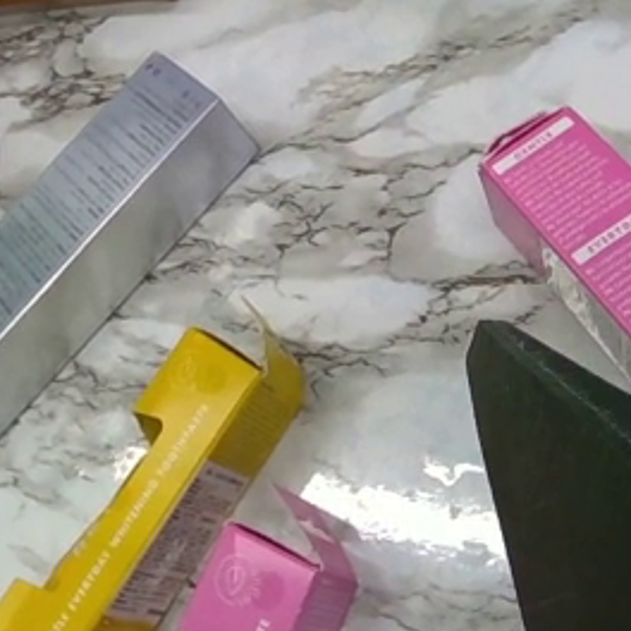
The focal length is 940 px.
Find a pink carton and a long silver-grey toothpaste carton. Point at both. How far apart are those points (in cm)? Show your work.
Pink carton: at (268, 605), depth ~ 25.3 cm
Long silver-grey toothpaste carton: at (156, 156), depth ~ 33.9 cm
Gap across the image ~ 13.3 cm
Depth gap = 33.9 - 25.3 = 8.6 cm
Straight-line distance = sqrt(gap across the image**2 + depth gap**2) = sqrt(13.3**2 + 8.6**2) = 15.8 cm
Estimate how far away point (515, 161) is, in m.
0.28
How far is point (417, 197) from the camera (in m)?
0.33
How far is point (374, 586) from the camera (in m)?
0.28
